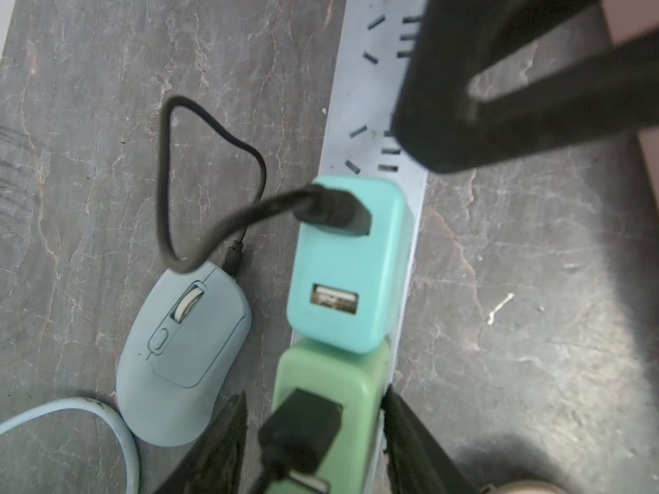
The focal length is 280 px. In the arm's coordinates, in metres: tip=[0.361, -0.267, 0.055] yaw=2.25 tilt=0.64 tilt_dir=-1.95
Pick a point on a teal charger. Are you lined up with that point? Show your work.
Teal charger: at (348, 265)
Where the gripper would land, going straight down: (313, 405)
Offset right in the image ≈ 0.019 m
Offset up in the image ≈ 0.044 m
Image right, in the arm's axes = (cos(yaw), sin(yaw)) = (cos(2.25), sin(2.25)) = (-0.628, 0.778)
Image up, in the arm's axes = (-sin(yaw), cos(yaw)) = (-0.778, -0.628)
Move = offset right × image right + offset up × image up = 0.019 × (-0.628, 0.778) + 0.044 × (-0.778, -0.628) = (-0.046, -0.013) m
Goal = tip + move = (0.361, -0.267) + (-0.046, -0.013) = (0.315, -0.280) m
Distance to move = √((-0.046)² + (-0.013)²) = 0.048 m
Lined up (within 0.02 m)? 0.048 ≥ 0.02, so no
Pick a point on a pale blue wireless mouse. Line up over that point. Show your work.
Pale blue wireless mouse: at (182, 359)
Where the gripper would land, going straight down: (313, 405)
Offset right in the image ≈ -0.074 m
Offset up in the image ≈ 0.003 m
Image right, in the arm's axes = (cos(yaw), sin(yaw)) = (cos(2.25), sin(2.25)) = (-0.628, 0.778)
Image up, in the arm's axes = (-sin(yaw), cos(yaw)) = (-0.778, -0.628)
Move = offset right × image right + offset up × image up = -0.074 × (-0.628, 0.778) + 0.003 × (-0.778, -0.628) = (0.044, -0.059) m
Goal = tip + move = (0.361, -0.267) + (0.044, -0.059) = (0.405, -0.326) m
Distance to move = √(0.044² + (-0.059)²) = 0.074 m
Lined up before the move (within 0.02 m)? 0.074 ≥ 0.02, so no
